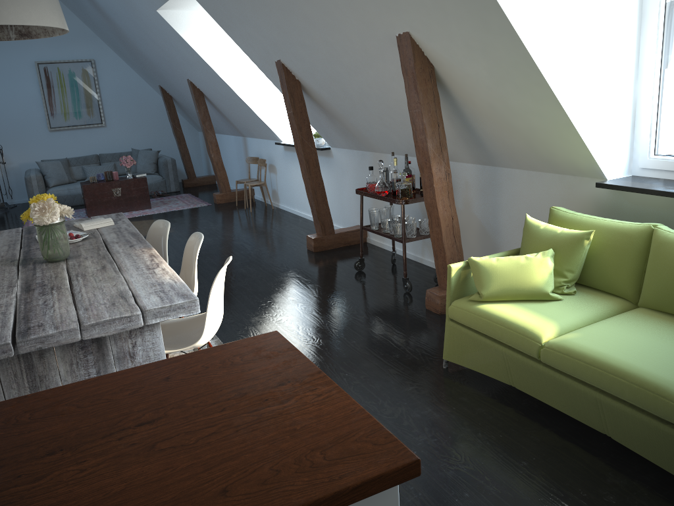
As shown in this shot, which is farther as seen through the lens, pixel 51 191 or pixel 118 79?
pixel 118 79

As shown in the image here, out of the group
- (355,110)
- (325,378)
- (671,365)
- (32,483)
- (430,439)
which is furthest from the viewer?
(355,110)

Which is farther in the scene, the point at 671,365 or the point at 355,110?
the point at 355,110

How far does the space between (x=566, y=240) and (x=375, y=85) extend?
6.73 ft

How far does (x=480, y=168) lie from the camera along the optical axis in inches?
171

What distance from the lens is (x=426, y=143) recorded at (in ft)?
12.3

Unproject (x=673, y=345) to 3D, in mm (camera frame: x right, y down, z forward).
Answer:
(1382, 380, 2402)

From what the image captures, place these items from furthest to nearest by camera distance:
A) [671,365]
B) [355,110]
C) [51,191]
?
[51,191] → [355,110] → [671,365]

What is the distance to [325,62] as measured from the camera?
15.5 ft

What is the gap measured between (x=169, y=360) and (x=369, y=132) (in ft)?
13.5

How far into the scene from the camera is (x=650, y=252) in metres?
2.81

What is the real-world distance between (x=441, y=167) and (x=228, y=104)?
503 centimetres

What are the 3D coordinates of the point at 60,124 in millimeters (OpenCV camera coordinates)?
(-5003, -2326, 10551)

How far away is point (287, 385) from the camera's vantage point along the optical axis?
4.44ft

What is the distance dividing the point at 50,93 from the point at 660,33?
1009cm

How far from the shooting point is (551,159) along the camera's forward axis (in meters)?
3.61

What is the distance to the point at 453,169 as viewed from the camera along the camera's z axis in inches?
183

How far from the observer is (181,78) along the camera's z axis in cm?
875

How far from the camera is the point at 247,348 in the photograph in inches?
61.8

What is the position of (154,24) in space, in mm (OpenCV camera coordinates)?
(-2270, -2843, 7256)

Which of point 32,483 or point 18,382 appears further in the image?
point 18,382

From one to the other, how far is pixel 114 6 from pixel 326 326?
6219 mm

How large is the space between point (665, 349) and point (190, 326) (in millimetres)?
2237
